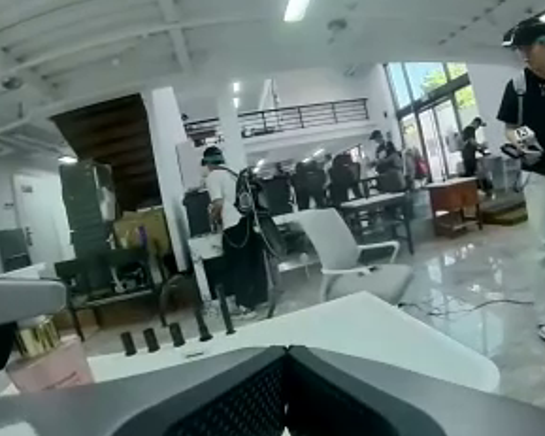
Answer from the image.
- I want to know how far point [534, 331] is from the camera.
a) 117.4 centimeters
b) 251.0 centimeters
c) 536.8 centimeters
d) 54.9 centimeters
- a)
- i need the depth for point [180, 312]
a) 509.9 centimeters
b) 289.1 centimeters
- b)
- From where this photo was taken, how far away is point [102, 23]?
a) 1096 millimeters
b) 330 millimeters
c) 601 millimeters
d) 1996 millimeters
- d)
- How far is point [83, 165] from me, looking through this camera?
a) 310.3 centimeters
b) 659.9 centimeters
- a)
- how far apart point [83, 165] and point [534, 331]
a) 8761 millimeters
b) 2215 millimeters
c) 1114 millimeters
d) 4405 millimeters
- d)
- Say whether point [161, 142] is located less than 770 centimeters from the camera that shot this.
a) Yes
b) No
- a)
